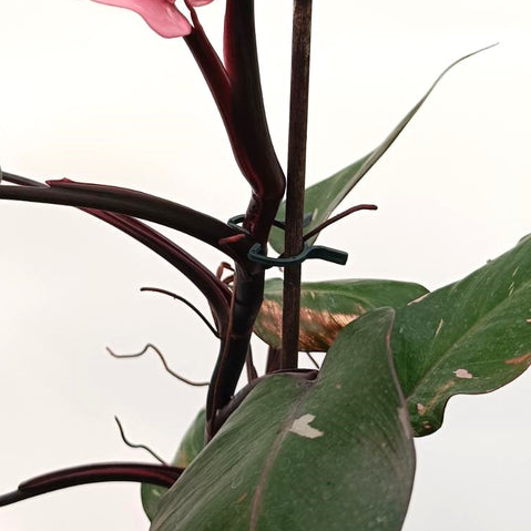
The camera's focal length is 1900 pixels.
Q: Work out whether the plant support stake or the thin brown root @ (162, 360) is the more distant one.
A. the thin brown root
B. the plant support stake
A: A
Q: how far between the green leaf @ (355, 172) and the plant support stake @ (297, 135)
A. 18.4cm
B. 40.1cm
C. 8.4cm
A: A
